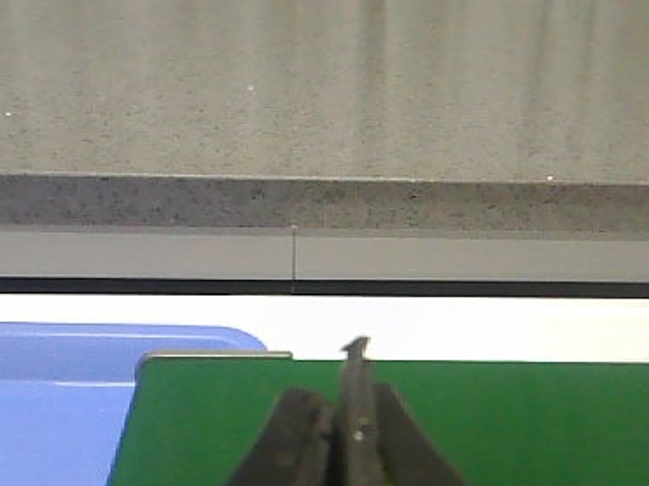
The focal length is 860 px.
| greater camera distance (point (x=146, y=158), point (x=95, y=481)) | Point (x=146, y=158). |
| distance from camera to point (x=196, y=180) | 0.58 m. |
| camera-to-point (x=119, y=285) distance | 0.63 m. |
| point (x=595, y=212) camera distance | 0.59 m. |
